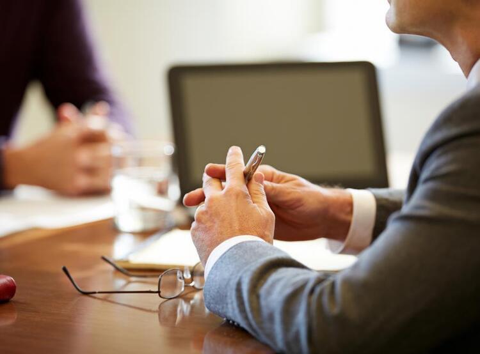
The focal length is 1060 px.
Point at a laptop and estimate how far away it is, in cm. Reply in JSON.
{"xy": [281, 119], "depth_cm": 152.3}
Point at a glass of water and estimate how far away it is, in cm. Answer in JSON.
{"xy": [143, 185], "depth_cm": 145.8}
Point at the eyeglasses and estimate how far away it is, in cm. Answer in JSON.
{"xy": [165, 281], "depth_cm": 107.9}
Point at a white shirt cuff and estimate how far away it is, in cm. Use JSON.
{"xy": [358, 224], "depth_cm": 124.3}
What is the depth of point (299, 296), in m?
0.92
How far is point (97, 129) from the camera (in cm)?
170.9
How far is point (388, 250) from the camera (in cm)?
89.3
